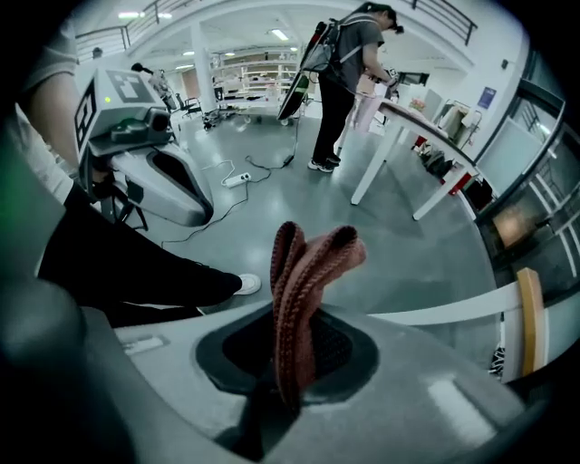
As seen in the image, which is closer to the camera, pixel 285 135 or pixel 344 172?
pixel 344 172

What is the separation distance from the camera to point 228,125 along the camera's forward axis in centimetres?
198.3

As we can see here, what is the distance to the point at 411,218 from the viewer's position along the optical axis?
41.56 inches

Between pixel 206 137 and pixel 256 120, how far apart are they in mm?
975

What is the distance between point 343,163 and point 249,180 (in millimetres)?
1061

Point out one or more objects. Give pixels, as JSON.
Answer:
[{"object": "reddish-brown cloth", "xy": [304, 273]}]

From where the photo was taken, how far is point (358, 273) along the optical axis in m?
0.779

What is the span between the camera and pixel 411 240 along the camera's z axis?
92.7 centimetres

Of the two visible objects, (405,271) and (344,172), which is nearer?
(405,271)

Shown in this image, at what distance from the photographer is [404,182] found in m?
1.372

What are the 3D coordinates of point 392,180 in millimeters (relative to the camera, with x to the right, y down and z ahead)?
(1209, -635, 1353)

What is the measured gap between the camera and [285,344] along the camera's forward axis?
0.253 ft

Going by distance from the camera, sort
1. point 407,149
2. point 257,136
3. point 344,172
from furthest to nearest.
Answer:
point 407,149 → point 257,136 → point 344,172

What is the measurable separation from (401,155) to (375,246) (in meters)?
2.289

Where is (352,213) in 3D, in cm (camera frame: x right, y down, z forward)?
(48.8, -16.4, 102.2)

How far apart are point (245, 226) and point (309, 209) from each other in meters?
0.481

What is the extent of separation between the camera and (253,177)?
3.881 feet

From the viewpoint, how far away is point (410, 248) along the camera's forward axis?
887 mm
